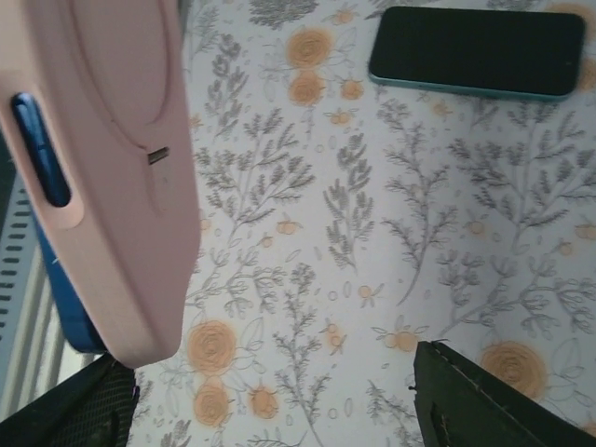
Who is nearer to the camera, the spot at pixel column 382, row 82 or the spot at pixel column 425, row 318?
The spot at pixel column 425, row 318

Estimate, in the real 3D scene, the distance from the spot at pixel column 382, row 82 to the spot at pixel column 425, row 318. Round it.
7 inches

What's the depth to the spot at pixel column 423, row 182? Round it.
12 inches

